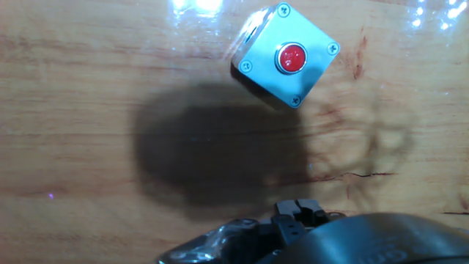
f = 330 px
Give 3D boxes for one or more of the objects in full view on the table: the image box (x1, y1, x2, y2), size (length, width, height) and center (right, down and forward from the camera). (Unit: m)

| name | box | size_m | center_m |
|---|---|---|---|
| metal box with red button | [232, 3, 340, 108] | [0.079, 0.074, 0.096] | [0.046, -0.082, 0.350] |

